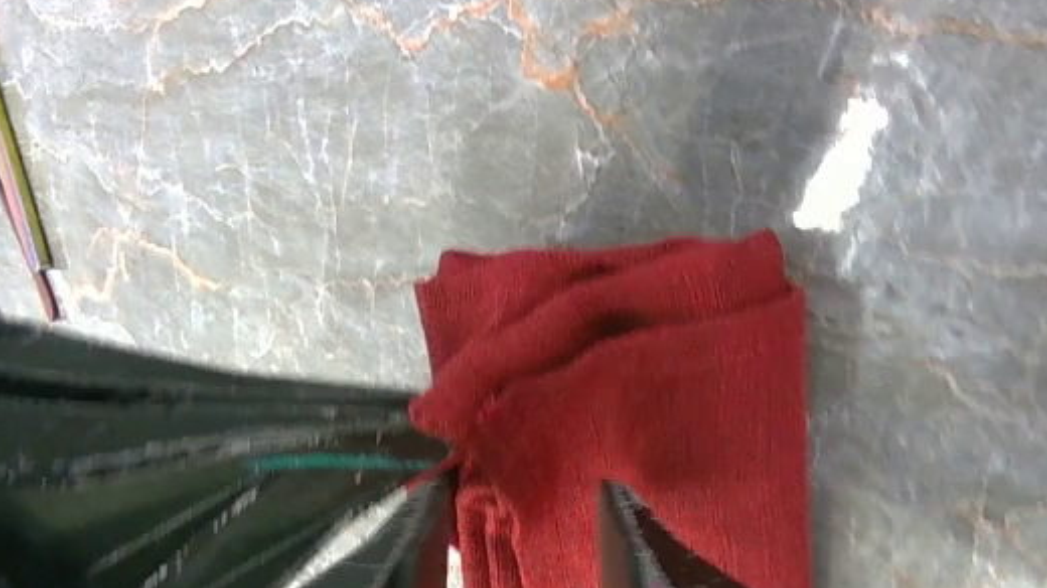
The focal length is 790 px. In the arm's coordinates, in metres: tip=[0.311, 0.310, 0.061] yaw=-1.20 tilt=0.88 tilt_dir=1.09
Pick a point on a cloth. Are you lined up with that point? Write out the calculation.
Cloth: at (643, 367)
Spot straight below the gripper: (584, 471)
Error right in the picture: about 0.011 m
Error up in the picture: about 0.024 m
Picture right, in the arm's axes = (cos(yaw), sin(yaw)) = (cos(-1.20), sin(-1.20)) = (0.362, -0.932)
Picture up, in the arm's axes = (-sin(yaw), cos(yaw)) = (0.932, 0.362)
Move = error right * picture right + error up * picture up = 0.011 * (0.362, -0.932) + 0.024 * (0.932, 0.362) = (0.026, -0.002) m
New position = tip + move = (0.311, 0.310) + (0.026, -0.002) = (0.337, 0.308) m
Distance to move = sqrt(0.026^2 + (-0.002)^2) = 0.026 m
Lined up (within 0.02 m)? 0.026 >= 0.02, so no
